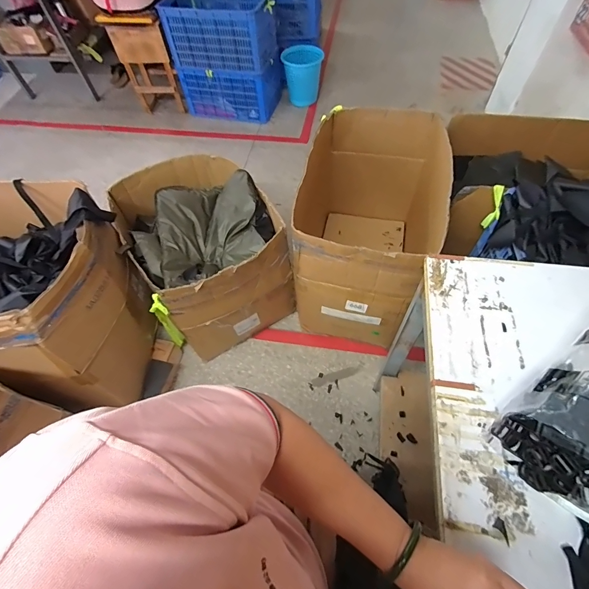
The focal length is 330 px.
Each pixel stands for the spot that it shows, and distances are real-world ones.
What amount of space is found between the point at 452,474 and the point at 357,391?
31.40 inches

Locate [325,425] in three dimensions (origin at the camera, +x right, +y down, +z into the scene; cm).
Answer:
(11.2, 47.6, 120.0)

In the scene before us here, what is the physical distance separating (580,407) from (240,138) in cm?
217.0

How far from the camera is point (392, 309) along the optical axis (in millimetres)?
1069

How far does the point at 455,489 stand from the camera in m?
0.451

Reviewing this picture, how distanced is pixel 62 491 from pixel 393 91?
2.889 m

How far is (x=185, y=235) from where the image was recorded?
108.2cm

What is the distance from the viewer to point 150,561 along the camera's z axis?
155mm

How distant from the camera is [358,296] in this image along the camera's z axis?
107.1 centimetres

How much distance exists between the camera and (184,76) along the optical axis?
2.021 m

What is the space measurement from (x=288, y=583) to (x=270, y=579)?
0.020 metres

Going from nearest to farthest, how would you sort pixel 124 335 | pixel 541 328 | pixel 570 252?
pixel 541 328, pixel 570 252, pixel 124 335

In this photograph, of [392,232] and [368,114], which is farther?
[392,232]

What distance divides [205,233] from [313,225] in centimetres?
57.9

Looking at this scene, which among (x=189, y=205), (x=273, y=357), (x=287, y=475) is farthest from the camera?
(x=273, y=357)

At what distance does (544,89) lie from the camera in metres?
1.567

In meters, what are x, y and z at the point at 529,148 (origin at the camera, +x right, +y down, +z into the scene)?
(0.874, -0.544, 1.229)

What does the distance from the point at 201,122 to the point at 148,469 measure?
240.3 centimetres

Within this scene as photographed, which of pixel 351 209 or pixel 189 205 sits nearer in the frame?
pixel 189 205

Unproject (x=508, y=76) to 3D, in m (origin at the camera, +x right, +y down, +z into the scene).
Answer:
(1.146, -1.167, 1.768)

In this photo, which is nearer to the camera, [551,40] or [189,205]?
[189,205]

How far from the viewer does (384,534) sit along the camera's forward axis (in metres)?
0.332

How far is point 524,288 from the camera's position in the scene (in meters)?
0.610
